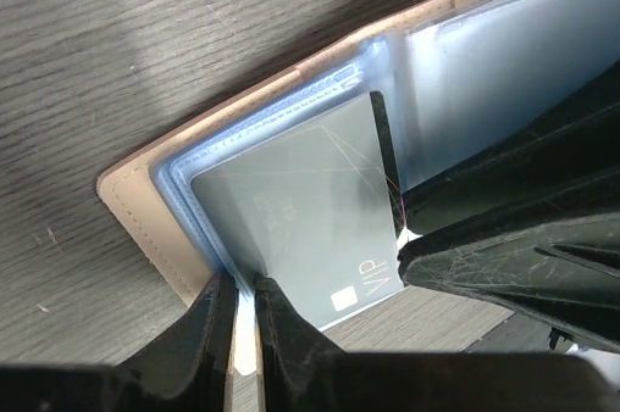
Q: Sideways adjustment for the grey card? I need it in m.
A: right 0.016
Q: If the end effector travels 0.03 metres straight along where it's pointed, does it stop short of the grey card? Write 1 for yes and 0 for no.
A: 0
